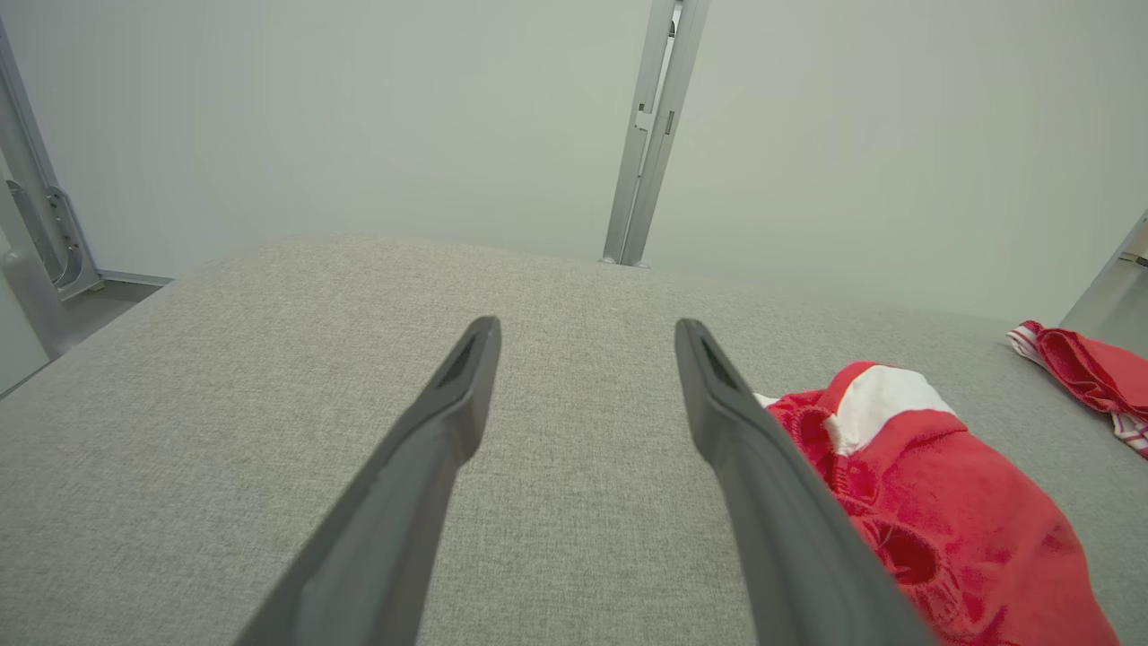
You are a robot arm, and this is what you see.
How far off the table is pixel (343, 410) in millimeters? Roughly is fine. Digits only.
0
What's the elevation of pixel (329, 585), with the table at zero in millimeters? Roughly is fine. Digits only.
137
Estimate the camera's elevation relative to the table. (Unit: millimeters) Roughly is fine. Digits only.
198
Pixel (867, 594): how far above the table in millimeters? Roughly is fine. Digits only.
146
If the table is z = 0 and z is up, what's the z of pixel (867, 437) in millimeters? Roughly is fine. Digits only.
37
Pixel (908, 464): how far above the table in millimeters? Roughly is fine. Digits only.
32
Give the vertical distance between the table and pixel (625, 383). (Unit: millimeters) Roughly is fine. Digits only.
0
